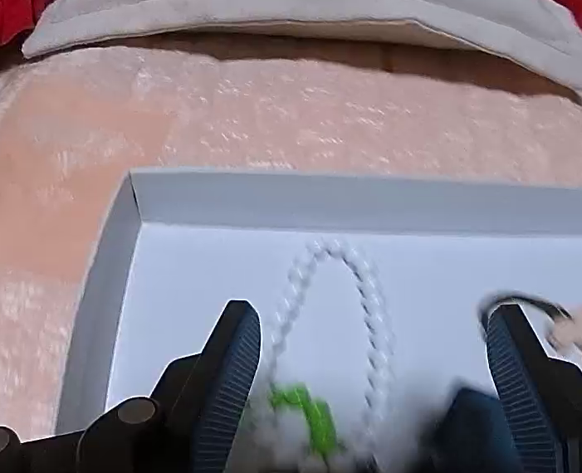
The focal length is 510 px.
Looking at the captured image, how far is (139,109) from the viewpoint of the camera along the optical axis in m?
0.304

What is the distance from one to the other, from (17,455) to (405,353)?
0.542ft

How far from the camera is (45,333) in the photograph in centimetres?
20.2

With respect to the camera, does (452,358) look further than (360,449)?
Yes

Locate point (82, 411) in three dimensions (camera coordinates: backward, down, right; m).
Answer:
(-0.165, 0.062, -0.076)

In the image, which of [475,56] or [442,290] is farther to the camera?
[475,56]

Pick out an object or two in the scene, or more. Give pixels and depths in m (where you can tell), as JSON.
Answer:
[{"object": "blue clip", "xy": [472, 461]}, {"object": "white tray", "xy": [129, 266], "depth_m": 0.228}, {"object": "white bead necklace", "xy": [370, 308]}, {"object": "green bead bracelet", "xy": [312, 420]}]

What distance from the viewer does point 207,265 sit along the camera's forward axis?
23.2 centimetres

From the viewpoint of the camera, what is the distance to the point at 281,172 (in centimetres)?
22.9

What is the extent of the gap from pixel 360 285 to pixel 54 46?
268mm

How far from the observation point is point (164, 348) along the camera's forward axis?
0.668 feet

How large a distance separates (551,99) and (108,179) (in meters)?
0.316

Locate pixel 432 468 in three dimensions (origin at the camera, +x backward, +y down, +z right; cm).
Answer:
(-17.4, 8.8, 5.0)

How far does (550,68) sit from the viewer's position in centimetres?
31.9

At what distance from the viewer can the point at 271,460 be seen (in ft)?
0.554

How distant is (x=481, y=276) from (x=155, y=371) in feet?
0.511

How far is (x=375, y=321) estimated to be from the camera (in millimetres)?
218

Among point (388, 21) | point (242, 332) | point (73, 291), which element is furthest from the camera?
point (388, 21)
